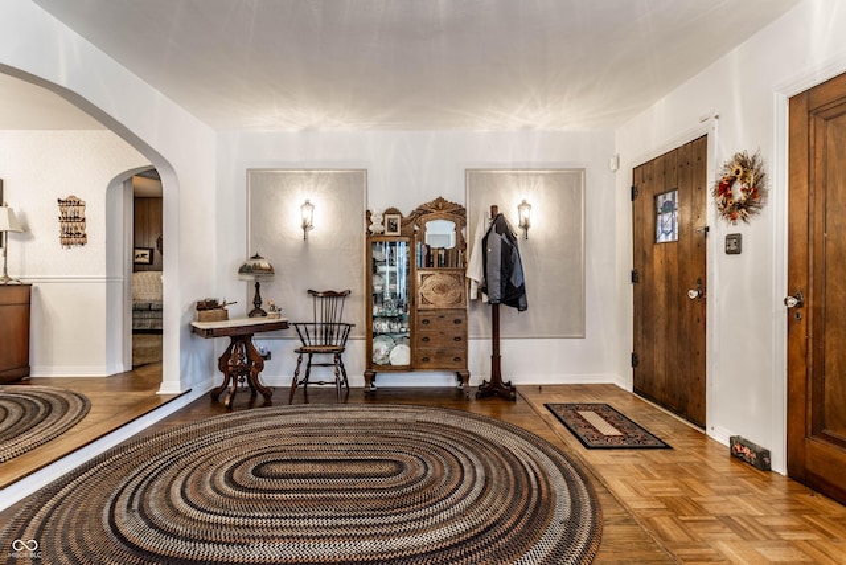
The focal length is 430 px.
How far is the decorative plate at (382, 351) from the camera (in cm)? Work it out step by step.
Edges: (383, 335), (383, 364)
Physical span ~ 28.3 cm
Apparent span = 364 - 335 = 29 px
Depth = focal length * physical span / apparent span = 430 * 28.3 / 29 = 419.6 cm
